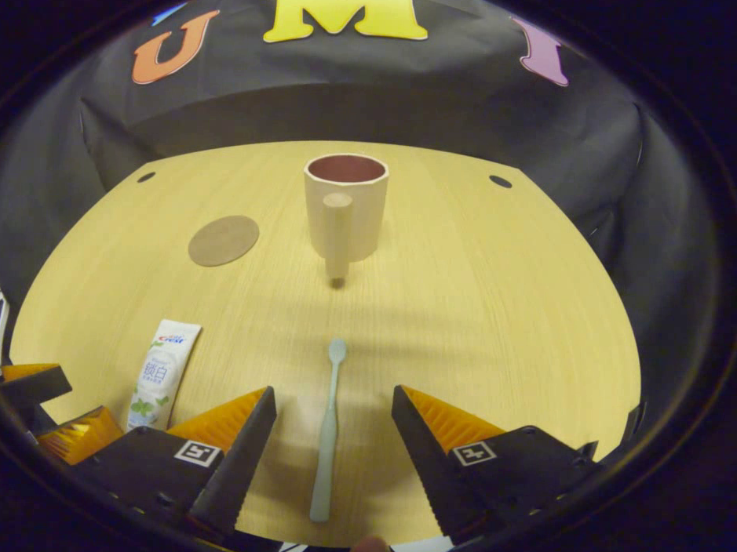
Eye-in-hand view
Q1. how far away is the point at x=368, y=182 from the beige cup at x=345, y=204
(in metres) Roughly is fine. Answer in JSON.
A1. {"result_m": 0.04}

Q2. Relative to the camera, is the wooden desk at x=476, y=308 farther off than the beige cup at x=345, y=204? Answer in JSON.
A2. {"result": true}

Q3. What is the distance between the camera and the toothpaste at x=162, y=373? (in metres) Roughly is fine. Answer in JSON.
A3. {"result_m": 0.14}

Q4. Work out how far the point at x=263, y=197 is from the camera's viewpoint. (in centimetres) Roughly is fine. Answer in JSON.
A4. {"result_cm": 32}

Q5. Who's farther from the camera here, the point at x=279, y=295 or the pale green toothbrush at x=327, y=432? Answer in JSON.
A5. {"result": "point at x=279, y=295"}

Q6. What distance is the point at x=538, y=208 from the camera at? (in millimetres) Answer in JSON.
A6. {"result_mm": 413}

